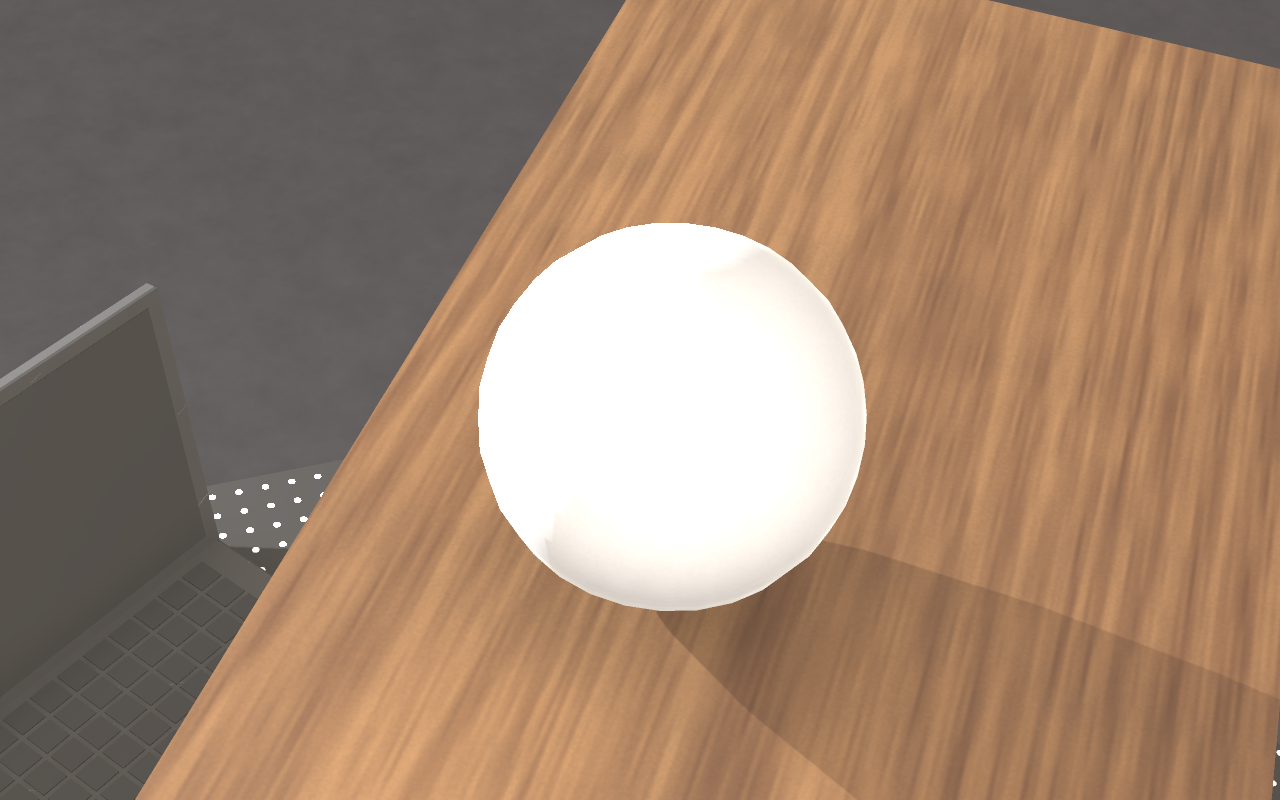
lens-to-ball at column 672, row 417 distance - 297 millimetres.
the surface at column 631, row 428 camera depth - 298 millimetres.
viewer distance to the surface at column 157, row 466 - 1084 millimetres.
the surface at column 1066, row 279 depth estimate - 420 millimetres.
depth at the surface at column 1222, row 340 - 409 millimetres.
